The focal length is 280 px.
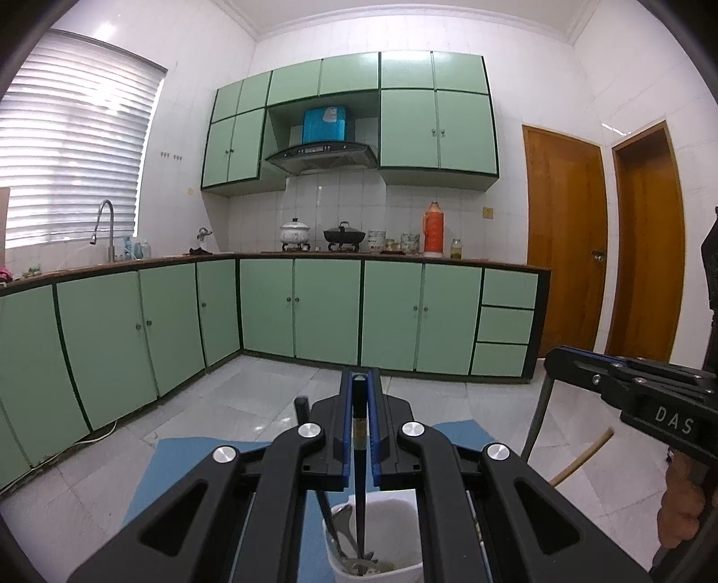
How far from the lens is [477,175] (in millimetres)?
1511

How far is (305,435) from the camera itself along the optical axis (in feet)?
0.247

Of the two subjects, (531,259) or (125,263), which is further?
(531,259)

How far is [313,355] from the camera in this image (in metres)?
1.869

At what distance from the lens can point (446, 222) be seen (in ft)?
6.534

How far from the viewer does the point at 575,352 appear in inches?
4.65

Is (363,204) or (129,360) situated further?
(363,204)

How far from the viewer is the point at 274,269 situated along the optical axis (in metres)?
1.803

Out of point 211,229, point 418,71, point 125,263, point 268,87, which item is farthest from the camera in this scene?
point 211,229

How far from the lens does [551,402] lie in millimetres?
1332

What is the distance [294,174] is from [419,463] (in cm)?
248.5

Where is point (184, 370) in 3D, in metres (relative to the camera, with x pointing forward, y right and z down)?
(1.366, -1.043, 0.383)

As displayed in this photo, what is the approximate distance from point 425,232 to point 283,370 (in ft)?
4.241

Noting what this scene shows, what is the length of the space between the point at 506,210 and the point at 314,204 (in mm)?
1576

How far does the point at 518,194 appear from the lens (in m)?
1.807

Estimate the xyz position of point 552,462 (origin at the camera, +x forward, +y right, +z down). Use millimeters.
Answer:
(851, 856, 695)

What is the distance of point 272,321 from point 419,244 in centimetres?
113.4
